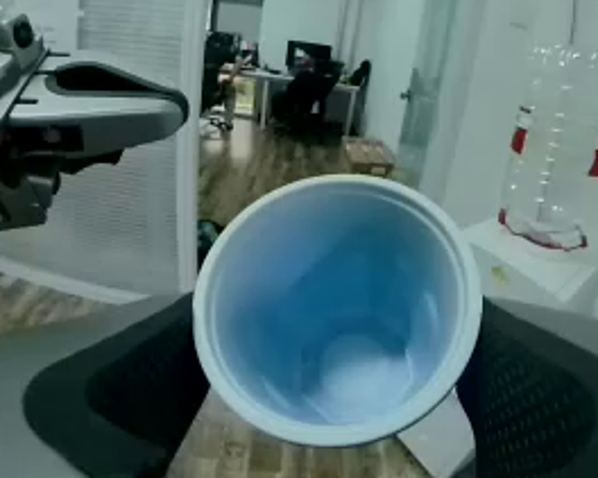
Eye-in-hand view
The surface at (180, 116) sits 20 cm from the camera.
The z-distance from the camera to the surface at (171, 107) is 20 cm.
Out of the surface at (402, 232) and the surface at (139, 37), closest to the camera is the surface at (402, 232).
